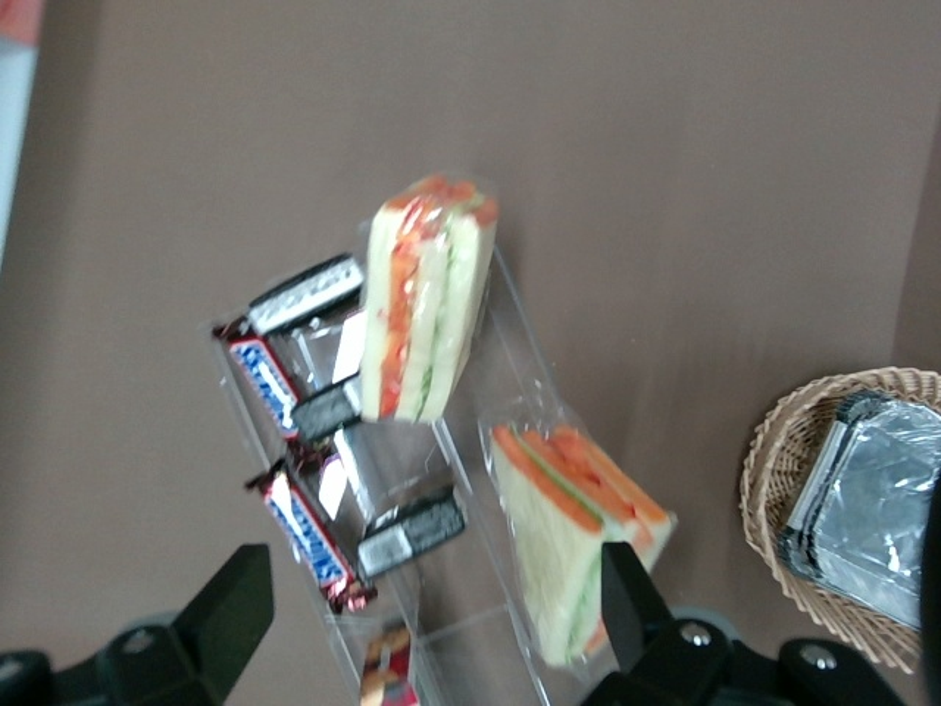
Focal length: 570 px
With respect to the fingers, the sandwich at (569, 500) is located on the right.
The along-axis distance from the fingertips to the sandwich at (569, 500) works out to 122 mm.
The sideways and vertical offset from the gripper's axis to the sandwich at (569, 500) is 55 mm right and 35 mm down.
